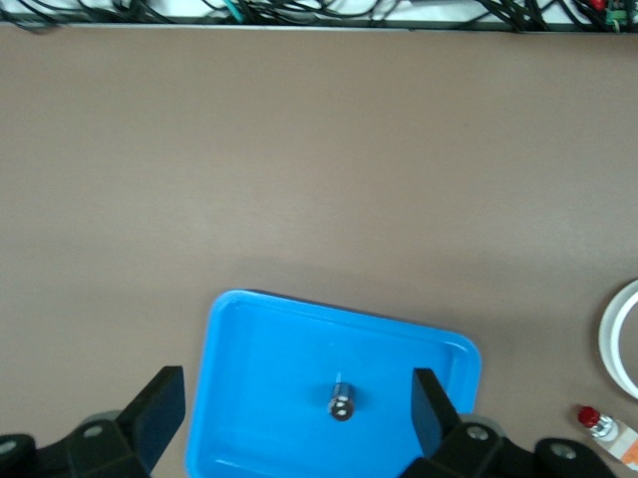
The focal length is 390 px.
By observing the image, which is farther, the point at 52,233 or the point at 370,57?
the point at 52,233

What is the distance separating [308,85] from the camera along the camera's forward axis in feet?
1.651

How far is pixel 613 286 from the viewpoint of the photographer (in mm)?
466

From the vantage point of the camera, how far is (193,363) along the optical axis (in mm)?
519

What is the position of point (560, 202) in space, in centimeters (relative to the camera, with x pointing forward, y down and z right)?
(47.2, -5.0, 29.4)

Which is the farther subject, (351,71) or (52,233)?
(52,233)

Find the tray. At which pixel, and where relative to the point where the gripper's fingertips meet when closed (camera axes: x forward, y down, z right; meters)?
(235,340), offset (0.343, 0.065, -0.103)

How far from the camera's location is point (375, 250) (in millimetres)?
495

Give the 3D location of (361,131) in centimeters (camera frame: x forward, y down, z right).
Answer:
(49.7, -14.3, 5.0)

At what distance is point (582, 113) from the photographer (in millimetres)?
470

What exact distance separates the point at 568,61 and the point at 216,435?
65.6 centimetres

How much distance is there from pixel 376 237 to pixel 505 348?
0.212 meters

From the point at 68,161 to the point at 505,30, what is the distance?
60.8 cm

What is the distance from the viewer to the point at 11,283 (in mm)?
545

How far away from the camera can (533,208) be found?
0.476 metres

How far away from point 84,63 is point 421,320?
1.892 feet

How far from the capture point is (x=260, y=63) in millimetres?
510
